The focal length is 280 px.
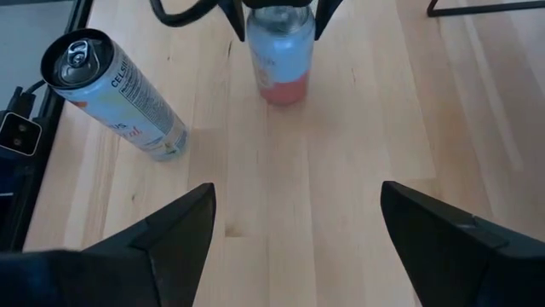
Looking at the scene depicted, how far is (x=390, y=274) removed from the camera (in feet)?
0.900

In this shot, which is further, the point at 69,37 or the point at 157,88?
the point at 157,88

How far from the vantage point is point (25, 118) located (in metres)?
0.340

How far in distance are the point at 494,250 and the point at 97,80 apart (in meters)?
0.230

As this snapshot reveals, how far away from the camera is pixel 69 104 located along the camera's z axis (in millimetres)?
379

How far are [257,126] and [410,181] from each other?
0.185 m

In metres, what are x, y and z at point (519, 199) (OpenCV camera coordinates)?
(0.262, 0.048, 0.289)

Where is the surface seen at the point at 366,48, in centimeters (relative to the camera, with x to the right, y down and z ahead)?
(12.8, -14.3, 37.1)

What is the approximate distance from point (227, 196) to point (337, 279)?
14.4 centimetres

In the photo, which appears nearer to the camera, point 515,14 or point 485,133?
point 485,133

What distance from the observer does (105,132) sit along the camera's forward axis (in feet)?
1.173

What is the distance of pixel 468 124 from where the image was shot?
12.68 inches

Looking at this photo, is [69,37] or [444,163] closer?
[69,37]

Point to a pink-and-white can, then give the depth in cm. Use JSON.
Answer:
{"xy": [280, 51], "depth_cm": 25.0}

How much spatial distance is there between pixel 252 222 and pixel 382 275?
0.143 metres

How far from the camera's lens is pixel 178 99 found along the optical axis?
36.5 centimetres

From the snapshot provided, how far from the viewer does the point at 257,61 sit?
273 millimetres

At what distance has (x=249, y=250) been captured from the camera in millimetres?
293
